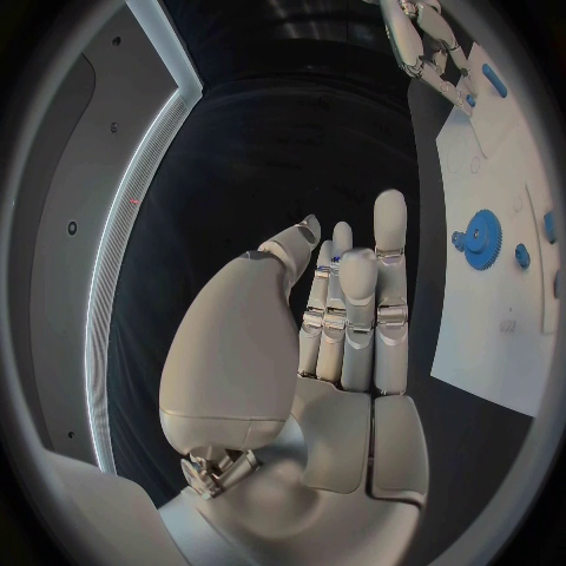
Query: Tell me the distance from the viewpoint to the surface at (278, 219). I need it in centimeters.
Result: roughly 62.3 cm
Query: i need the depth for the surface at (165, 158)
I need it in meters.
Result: roughly 0.906 m
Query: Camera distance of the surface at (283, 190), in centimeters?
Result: roughly 63.5 cm
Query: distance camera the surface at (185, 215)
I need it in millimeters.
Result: roughly 742 mm
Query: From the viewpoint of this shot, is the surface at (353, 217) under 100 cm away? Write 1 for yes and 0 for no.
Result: 1
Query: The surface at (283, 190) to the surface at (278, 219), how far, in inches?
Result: roughly 4.4 in
